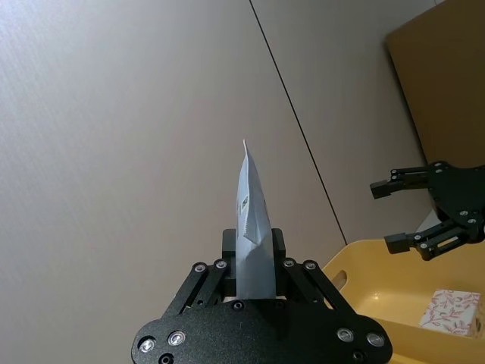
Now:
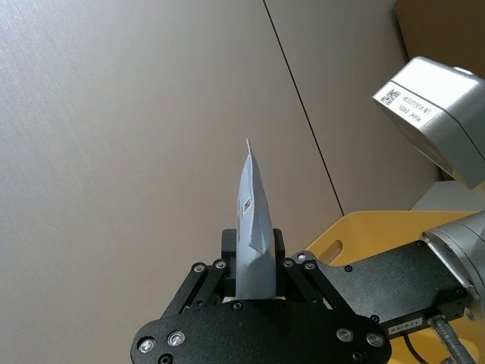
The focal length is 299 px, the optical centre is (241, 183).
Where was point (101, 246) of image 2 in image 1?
[97, 283]
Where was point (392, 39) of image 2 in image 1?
[385, 70]
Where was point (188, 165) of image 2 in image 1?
[189, 195]
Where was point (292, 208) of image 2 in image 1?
[296, 238]
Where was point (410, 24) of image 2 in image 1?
[401, 56]
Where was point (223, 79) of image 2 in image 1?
[224, 107]
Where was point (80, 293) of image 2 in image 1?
[72, 337]
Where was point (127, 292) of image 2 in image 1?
[124, 333]
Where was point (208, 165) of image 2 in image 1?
[210, 195]
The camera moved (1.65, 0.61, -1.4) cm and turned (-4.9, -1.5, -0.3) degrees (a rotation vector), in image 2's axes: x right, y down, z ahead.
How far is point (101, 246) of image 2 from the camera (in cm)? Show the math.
In image 1: (97, 283)
Lens distortion: small
With the camera's turn undone = (97, 283) rotated by (4.9, 1.5, 0.3) degrees = (109, 254)
Shift in x = 109 − 101 = 8 px, too small to triangulate
Depth ≈ 36.5 cm
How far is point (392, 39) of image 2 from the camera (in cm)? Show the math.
In image 1: (385, 70)
Lens distortion: small
With the camera's turn undone = (385, 70) rotated by (4.9, 1.5, 0.3) degrees = (401, 39)
Shift in x = 401 − 392 = 9 px, too small to triangulate
Depth ≈ 79.4 cm
